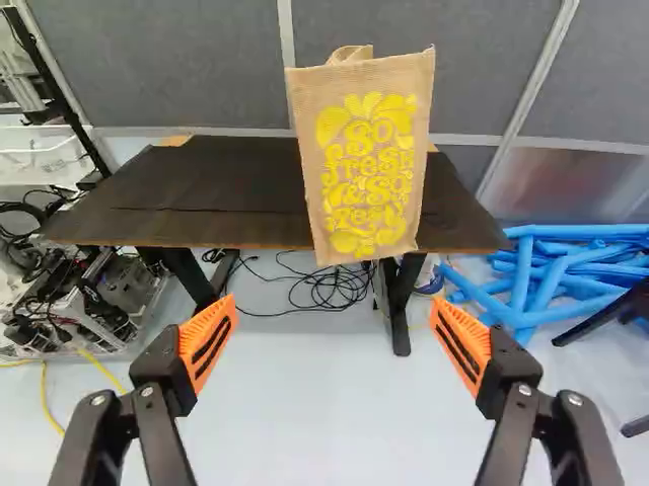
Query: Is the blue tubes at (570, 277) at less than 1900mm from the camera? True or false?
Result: true
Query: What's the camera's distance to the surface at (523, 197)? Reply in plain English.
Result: 1227mm or so.
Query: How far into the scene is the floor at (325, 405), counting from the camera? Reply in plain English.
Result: That's 887mm.
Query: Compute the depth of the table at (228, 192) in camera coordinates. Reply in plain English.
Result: 677mm.
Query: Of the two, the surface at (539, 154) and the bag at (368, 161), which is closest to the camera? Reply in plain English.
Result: The bag at (368, 161) is closer to the camera.
